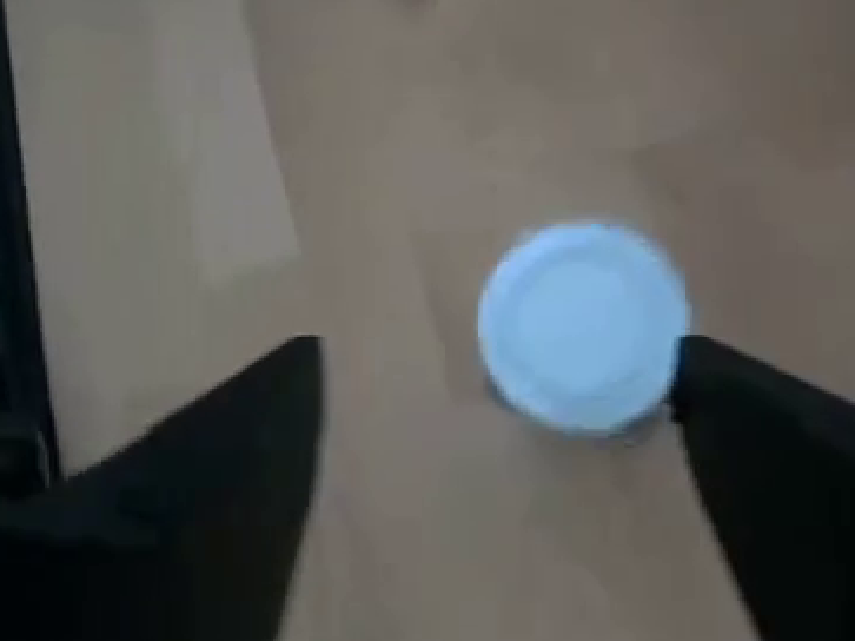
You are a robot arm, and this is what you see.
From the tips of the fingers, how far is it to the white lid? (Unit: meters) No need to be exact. 0.06 meters
